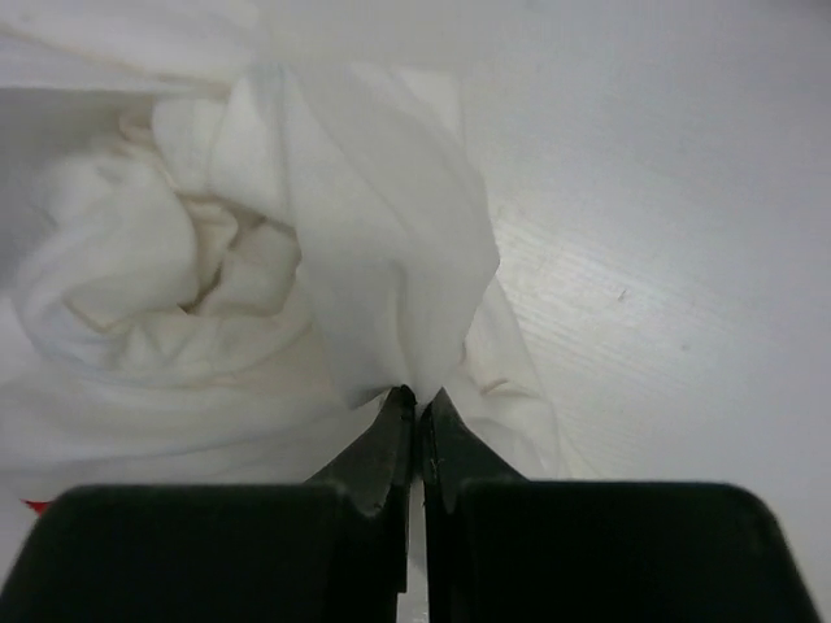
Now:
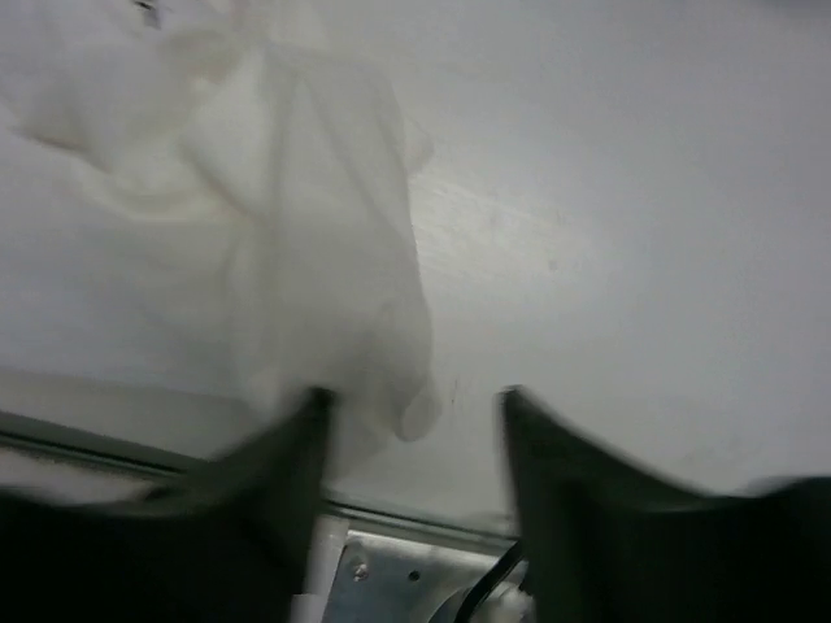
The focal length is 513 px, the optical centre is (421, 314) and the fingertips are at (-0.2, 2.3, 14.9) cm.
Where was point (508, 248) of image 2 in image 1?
[637, 326]
